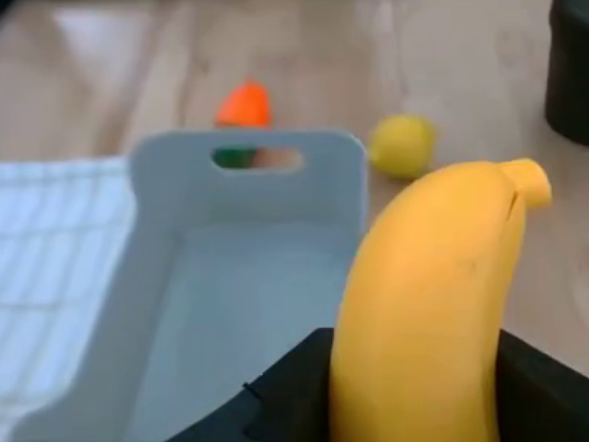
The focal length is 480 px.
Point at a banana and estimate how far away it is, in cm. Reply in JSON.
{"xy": [414, 439], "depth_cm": 7.1}
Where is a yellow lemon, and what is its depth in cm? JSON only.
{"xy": [405, 134], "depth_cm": 33.3}
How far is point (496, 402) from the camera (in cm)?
9.0
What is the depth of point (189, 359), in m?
0.277
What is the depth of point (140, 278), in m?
0.268
